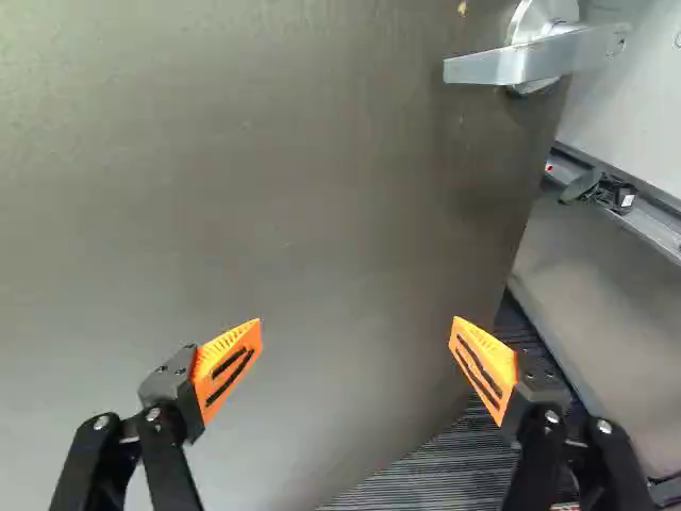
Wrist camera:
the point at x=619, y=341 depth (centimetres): 72.3
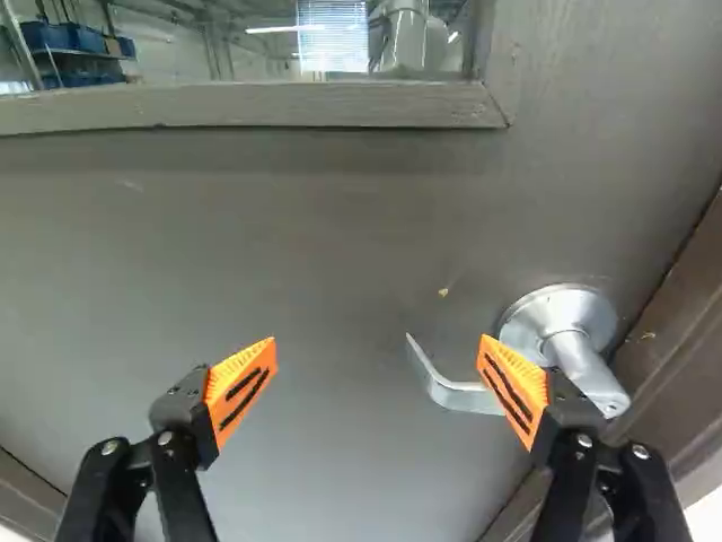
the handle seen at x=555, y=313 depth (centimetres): 22.0
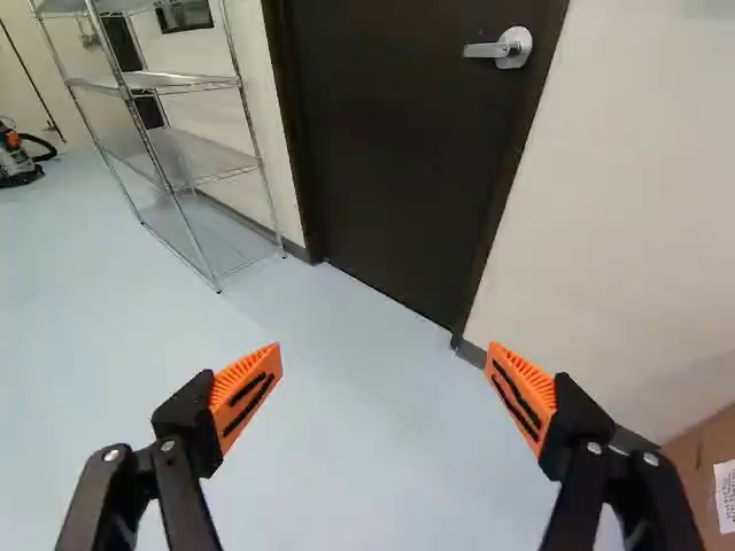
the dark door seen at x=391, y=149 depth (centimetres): 98.1
